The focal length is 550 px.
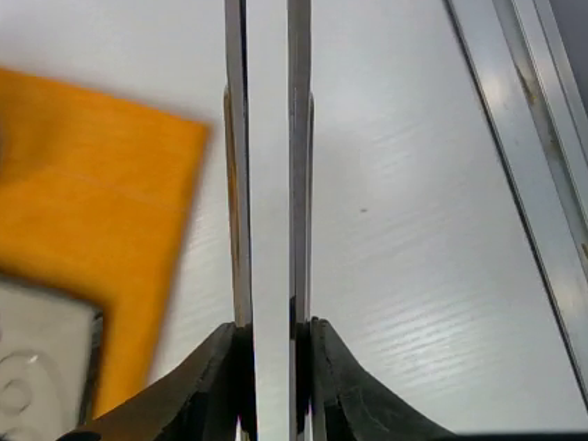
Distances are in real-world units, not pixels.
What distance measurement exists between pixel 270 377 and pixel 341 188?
0.112 m

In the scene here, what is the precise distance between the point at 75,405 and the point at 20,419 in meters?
0.037

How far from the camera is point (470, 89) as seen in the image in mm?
280

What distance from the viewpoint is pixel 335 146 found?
28.6cm

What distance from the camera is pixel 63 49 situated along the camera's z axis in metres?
0.290

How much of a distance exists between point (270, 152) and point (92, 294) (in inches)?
4.84

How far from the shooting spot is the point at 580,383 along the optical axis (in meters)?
0.295

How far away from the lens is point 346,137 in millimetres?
285

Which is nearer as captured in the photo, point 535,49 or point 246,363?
point 246,363

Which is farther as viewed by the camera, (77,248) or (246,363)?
(77,248)

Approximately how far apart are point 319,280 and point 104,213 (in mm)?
119

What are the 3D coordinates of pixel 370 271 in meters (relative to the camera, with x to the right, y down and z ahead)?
(0.041, 0.028, 0.293)

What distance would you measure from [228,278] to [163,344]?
0.054m

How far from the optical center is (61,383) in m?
0.295

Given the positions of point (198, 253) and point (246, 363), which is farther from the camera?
point (198, 253)

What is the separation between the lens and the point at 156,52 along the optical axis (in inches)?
11.31

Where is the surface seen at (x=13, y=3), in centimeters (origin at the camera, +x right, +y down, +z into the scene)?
(-14.5, -11.2, 28.9)

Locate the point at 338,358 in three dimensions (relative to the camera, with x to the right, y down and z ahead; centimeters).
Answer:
(0.9, 2.8, 10.9)

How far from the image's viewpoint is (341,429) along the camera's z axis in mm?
77

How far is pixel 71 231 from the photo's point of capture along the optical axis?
0.294m

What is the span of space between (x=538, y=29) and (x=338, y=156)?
11.7 cm
